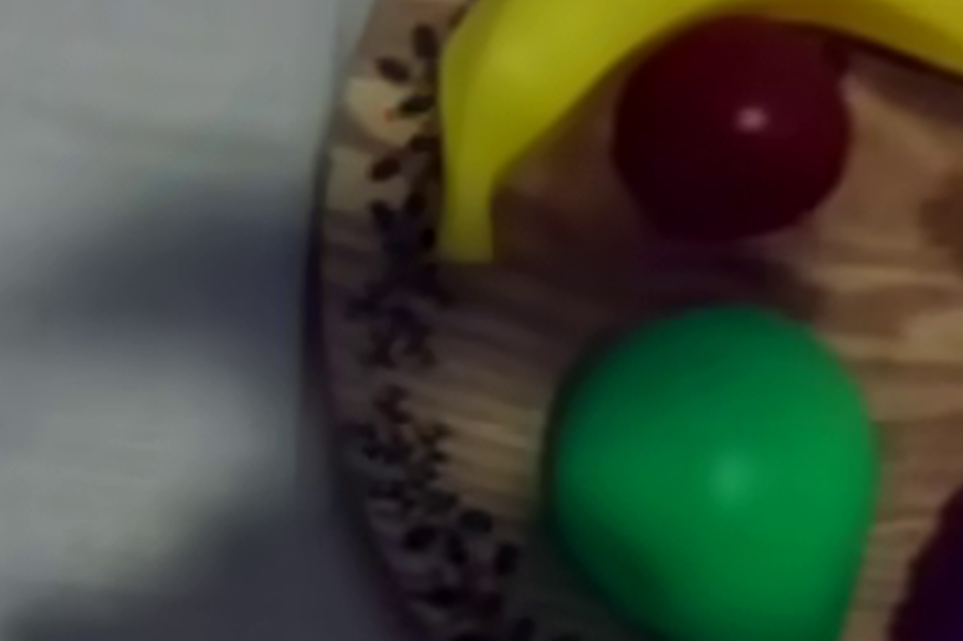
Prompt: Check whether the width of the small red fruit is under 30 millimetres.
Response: No

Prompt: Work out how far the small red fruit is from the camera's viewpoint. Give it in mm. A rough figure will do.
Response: Roughly 246 millimetres

